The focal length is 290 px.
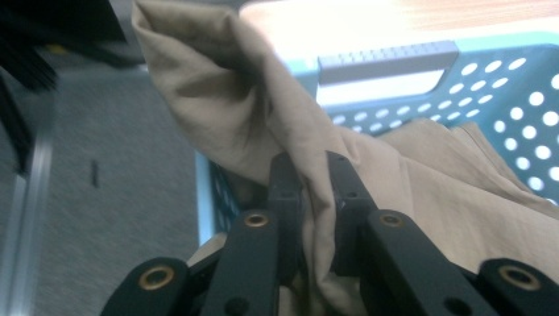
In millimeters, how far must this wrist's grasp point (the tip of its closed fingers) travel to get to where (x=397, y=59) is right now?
91

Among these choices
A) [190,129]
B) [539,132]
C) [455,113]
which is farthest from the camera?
[455,113]

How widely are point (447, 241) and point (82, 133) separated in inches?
44.84

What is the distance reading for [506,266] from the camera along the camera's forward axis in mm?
59

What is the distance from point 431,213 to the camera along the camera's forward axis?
0.549 ft

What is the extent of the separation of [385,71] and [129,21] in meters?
1.371

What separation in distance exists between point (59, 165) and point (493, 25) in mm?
1145

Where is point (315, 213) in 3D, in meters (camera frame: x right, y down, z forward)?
(0.010, 0.016, 0.082)

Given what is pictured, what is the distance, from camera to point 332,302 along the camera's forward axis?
0.256 ft

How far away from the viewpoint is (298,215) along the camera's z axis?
0.258 ft

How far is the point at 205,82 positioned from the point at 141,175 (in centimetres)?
93.2

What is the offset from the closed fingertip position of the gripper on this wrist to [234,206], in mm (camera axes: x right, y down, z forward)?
(-32, 16, 26)

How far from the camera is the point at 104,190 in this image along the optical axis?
2.944 ft

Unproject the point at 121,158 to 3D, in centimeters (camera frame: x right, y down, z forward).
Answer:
(-52.5, 0.2, 94.8)

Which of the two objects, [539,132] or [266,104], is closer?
[266,104]

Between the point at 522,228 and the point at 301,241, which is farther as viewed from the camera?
the point at 522,228

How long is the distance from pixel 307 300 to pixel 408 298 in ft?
0.128

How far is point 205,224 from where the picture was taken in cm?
11.3

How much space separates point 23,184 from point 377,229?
117.2 cm

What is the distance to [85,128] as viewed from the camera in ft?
3.252

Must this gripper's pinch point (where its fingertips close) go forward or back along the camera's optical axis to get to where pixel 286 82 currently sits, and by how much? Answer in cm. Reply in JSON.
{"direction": "back", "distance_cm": 2.3}

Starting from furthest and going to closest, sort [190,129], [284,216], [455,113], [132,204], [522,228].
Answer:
[132,204]
[455,113]
[522,228]
[190,129]
[284,216]

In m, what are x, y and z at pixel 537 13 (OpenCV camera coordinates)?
(0.294, -0.165, 0.326)

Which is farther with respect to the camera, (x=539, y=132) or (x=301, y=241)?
(x=539, y=132)

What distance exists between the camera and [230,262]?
0.058 m

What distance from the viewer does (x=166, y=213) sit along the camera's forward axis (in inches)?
34.25

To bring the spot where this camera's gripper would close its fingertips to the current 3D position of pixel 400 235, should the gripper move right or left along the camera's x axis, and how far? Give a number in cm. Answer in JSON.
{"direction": "right", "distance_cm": 1.8}
